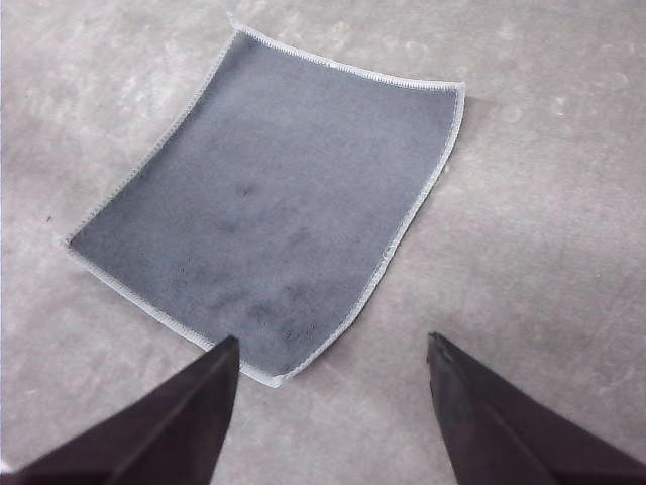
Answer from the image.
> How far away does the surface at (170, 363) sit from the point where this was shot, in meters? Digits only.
0.306
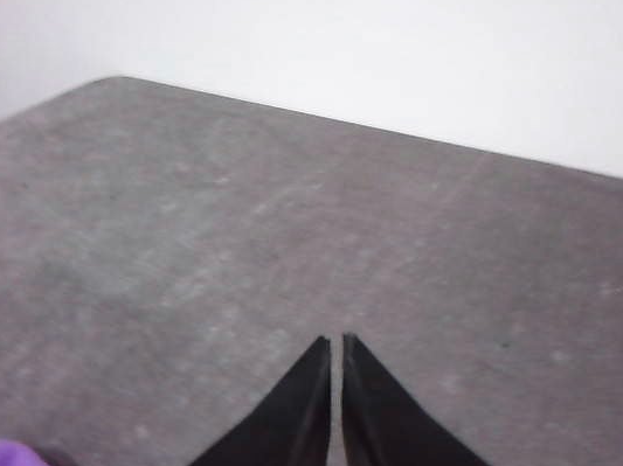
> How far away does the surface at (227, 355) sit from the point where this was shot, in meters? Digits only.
0.425
